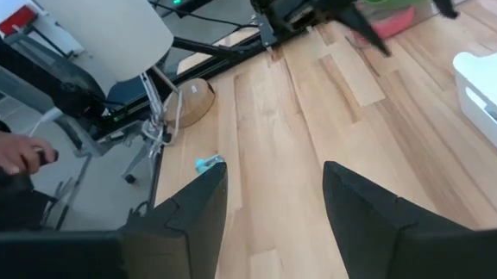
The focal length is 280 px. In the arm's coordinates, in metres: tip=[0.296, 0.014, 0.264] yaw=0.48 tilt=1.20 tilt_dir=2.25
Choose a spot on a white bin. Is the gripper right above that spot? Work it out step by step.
White bin: pixel (492, 77)
Going straight down, the gripper lands: below the image
Error right in the image ≈ 0.217 m
Error up in the image ≈ 0.241 m
Image right, in the arm's axes = (cos(yaw), sin(yaw)) = (cos(0.48), sin(0.48)) = (0.887, 0.462)
Image up, in the arm's axes = (-sin(yaw), cos(yaw)) = (-0.462, 0.887)
Move = error right × image right + error up × image up = 0.217 × (0.887, 0.462) + 0.241 × (-0.462, 0.887) = (0.081, 0.314) m
New position = tip + move = (0.296, 0.014) + (0.081, 0.314) = (0.377, 0.328) m
Distance to move = √(0.081² + 0.314²) = 0.324 m
Lined up (within 0.02 m)? 0.324 ≥ 0.02, so no
